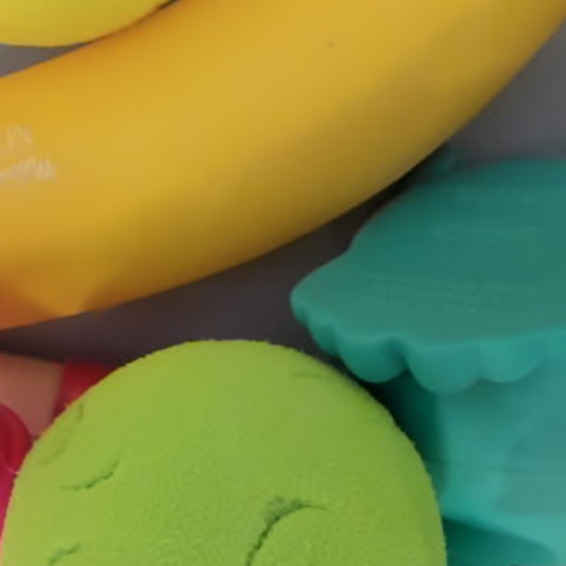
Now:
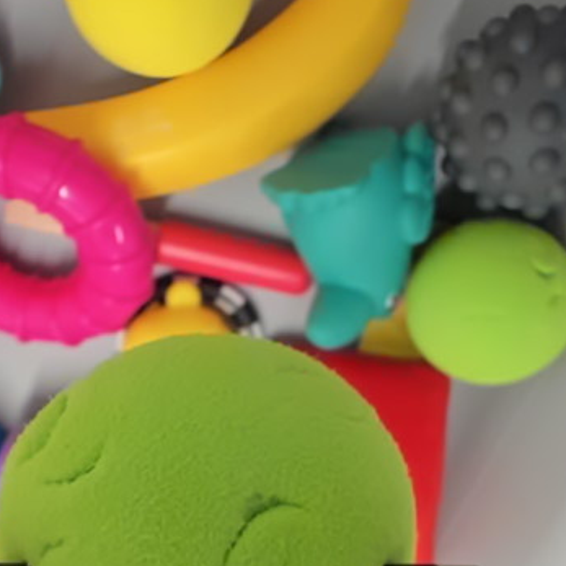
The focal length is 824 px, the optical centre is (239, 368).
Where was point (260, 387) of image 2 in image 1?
moved
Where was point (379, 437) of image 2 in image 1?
moved
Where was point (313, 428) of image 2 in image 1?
moved
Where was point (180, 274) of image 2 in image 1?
hidden
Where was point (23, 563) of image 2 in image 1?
on the gripper
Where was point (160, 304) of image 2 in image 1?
hidden
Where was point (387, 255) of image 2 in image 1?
out of view
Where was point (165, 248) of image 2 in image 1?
hidden
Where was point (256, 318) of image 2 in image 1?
hidden
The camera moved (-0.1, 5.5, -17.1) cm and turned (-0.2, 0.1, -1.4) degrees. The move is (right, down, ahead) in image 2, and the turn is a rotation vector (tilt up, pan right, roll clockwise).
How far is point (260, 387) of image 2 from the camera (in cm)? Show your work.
In image 1: it moved, so can't triangulate
Depth by eye ~ 11.5 cm
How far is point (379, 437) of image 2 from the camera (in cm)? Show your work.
In image 1: it moved, so can't triangulate
Depth by eye ~ 12.1 cm
